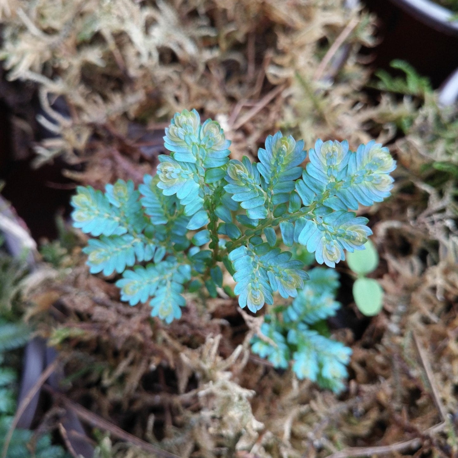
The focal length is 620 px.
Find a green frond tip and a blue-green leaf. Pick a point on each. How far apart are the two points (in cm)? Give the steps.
Green frond tip: pixel (265, 274), depth ≈ 9.8 cm
Blue-green leaf: pixel (94, 213), depth ≈ 11.1 cm
Difference across the image ≈ 3.2 cm
Depth difference = 11.1 − 9.8 = 1.3 cm
Straight-line distance = √(difference across the image² + depth difference²) = √(3.2² + 1.3²) = 3.5 cm
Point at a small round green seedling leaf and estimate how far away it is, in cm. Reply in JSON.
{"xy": [368, 296], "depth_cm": 13.8}
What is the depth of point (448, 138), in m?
0.16
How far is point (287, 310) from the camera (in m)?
0.13
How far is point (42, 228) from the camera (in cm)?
17.3
